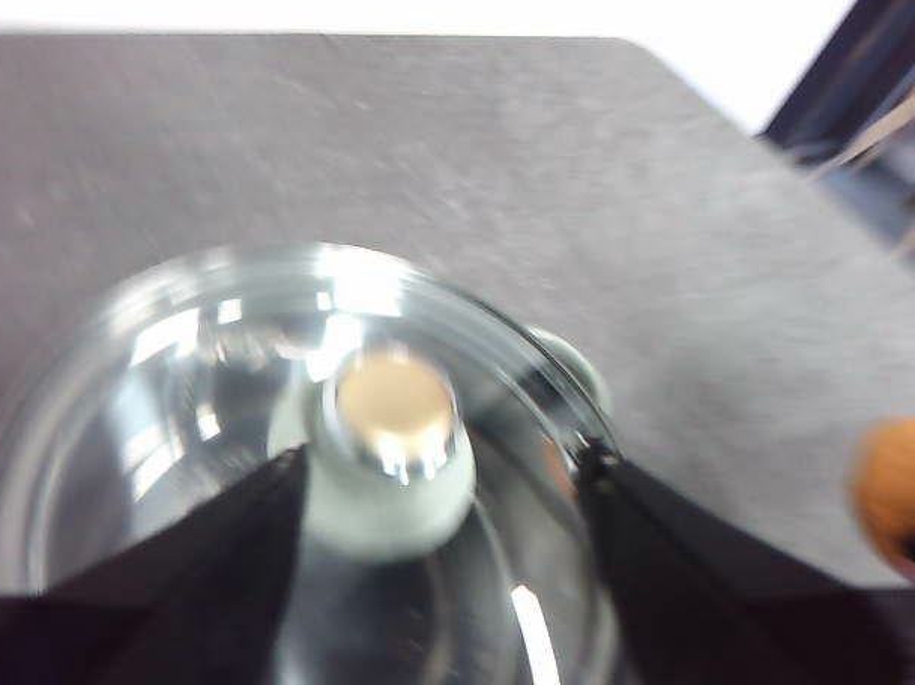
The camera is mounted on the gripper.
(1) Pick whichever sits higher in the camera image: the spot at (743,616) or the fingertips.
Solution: The fingertips.
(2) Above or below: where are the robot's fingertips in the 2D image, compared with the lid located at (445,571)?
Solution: Above.
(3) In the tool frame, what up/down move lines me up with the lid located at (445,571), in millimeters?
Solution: Down: 150 mm.
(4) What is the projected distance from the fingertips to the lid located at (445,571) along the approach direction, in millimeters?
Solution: 146 mm.
